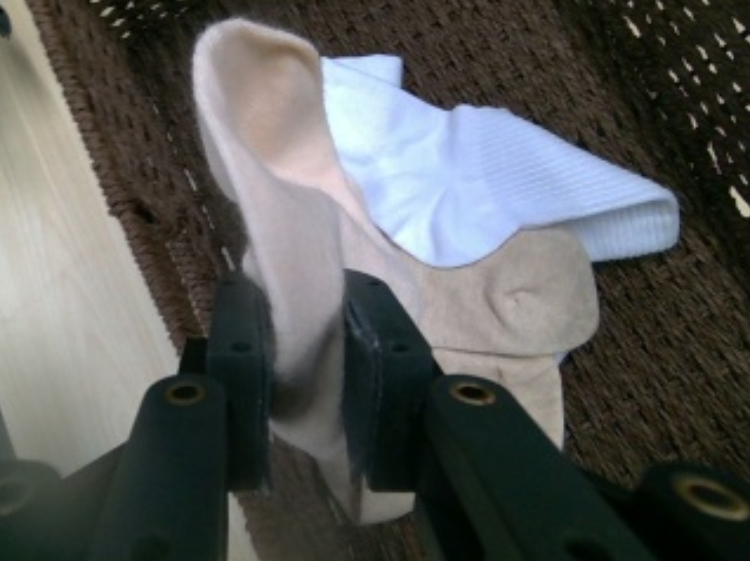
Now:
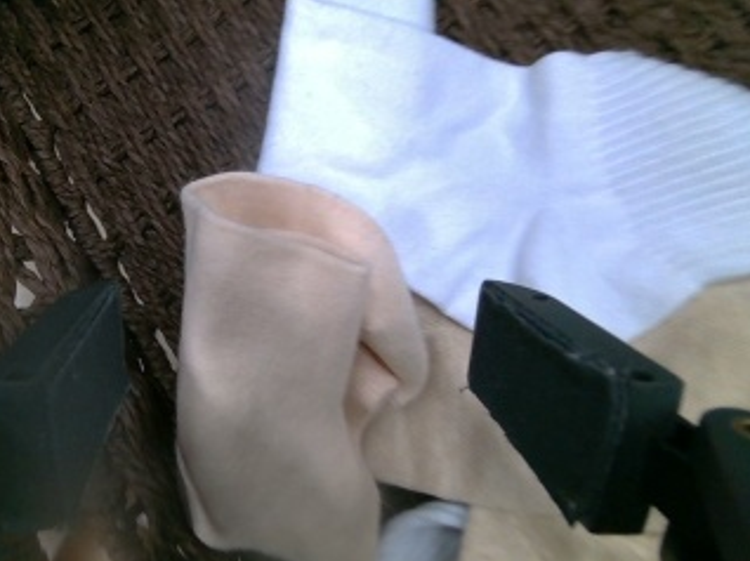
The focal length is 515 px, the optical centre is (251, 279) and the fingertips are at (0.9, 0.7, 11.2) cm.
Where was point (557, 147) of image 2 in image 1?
[458, 155]
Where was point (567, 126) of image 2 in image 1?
[464, 144]
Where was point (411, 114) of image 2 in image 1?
[383, 130]
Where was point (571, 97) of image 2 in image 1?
[467, 129]
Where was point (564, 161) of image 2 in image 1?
[461, 163]
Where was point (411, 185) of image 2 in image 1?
[380, 170]
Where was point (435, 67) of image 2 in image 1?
[398, 106]
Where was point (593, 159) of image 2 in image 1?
[475, 162]
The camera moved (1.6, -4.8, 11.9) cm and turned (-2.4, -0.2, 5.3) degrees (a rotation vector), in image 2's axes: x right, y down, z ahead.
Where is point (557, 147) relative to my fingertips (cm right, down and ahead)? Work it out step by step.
In image 1: (458, 155)
Lens distortion: small
Corrected for the turn = (458, 155) rotated by (2.4, 0.2, -5.3) degrees = (449, 113)
Disparity in x = 449 - 557 = -108 px
Pixels from centre = 449 - 251 = 198 px
Depth = (focal length × move right - pixels from centre × move ahead) / disparity = (515 × 1.6 - 198 × 11.9) / (-108) = (824 - 2356.2) / (-108) = -1532.2 / (-108) = 14.2 cm
Right of the camera = (x - centre x) × depth / focal length = (557 - 251) × 14.2 / 515 = 8.4 cm
Down from the camera = (y - centre y) × depth / focal length = (147 - 279) × 14.2 / 515 = -3.6 cm
Offset = (right, down, depth) - fingertips = (8.4, -3.6, 14.2) - (0.9, 0.7, 11.2) = (7.5, -4.3, 3.0) cm
If I closed now, would that point be between the fingertips? no
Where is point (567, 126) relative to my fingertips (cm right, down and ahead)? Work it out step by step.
In image 1: (464, 144)
Lens distortion: small
Corrected for the turn = (464, 144) rotated by (2.4, 0.2, -5.3) degrees = (454, 101)
Disparity in x = 454 - 567 = -113 px
Pixels from centre = 454 - 251 = 203 px
Depth = (focal length × move right - pixels from centre × move ahead) / disparity = (515 × 1.6 - 203 × 11.9) / (-113) = (824 - 2415.7) / (-113) = -1591.7 / (-113) = 14.1 cm
Right of the camera = (x - centre x) × depth / focal length = (567 - 251) × 14.1 / 515 = 8.7 cm
Down from the camera = (y - centre y) × depth / focal length = (126 - 279) × 14.1 / 515 = -4.2 cm
Offset = (right, down, depth) - fingertips = (8.7, -4.2, 14.1) - (0.9, 0.7, 11.2) = (7.8, -4.9, 2.9) cm
If I closed now, would that point be between the fingertips? no
